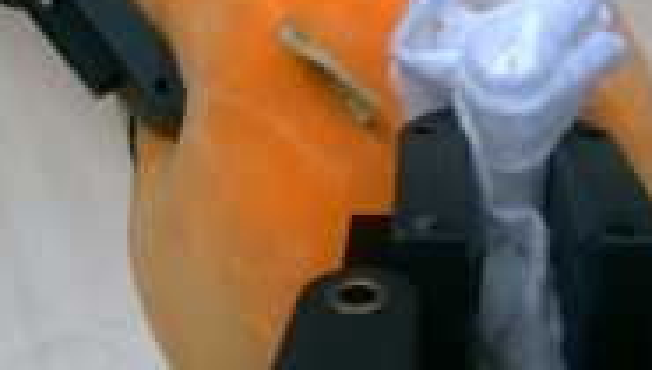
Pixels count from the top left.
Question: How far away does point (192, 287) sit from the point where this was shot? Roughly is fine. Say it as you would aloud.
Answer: one hundred twenty-seven millimetres

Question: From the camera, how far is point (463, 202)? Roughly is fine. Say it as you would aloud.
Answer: seventy-eight millimetres

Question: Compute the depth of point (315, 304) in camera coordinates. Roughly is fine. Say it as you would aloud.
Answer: sixty-nine millimetres

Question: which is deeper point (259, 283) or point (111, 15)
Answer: point (111, 15)

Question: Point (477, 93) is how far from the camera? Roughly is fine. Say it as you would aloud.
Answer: ninety millimetres

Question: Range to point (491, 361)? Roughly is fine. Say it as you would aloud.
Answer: eighty-eight millimetres

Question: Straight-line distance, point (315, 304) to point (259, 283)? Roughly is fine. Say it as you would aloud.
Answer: forty-five millimetres

